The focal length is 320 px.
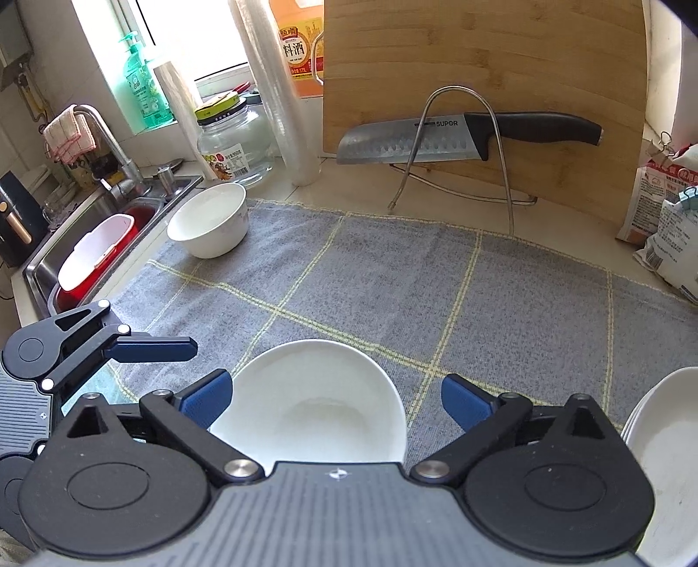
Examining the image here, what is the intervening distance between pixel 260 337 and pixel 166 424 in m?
0.225

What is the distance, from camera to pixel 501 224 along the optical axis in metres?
0.310

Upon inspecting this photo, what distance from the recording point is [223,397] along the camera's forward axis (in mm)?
114

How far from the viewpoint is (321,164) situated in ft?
1.568

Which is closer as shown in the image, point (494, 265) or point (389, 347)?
point (389, 347)

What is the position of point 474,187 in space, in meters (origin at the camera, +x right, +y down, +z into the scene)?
(0.169, -0.135, 0.357)

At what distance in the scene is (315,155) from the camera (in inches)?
16.76

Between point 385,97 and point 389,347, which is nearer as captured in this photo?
point 389,347

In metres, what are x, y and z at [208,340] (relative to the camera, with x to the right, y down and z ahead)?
(-0.127, 0.042, 0.300)

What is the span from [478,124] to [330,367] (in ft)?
0.819

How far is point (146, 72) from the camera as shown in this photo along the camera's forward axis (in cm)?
52.7

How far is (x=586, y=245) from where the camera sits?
269 millimetres

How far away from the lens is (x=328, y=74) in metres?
0.322

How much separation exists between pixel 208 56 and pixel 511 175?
28.57 inches

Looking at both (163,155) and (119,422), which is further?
(163,155)

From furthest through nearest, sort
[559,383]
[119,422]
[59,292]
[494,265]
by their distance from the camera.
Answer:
[59,292] > [494,265] > [559,383] > [119,422]

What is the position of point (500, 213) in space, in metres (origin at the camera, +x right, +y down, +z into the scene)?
(0.181, -0.093, 0.320)

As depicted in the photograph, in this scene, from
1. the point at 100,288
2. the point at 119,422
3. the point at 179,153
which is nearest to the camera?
the point at 119,422

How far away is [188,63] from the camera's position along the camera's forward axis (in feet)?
1.945

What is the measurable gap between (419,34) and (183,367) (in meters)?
0.412

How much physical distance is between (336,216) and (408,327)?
6.57 inches

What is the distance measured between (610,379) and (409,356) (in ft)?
0.575

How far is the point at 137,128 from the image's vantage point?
0.671 meters
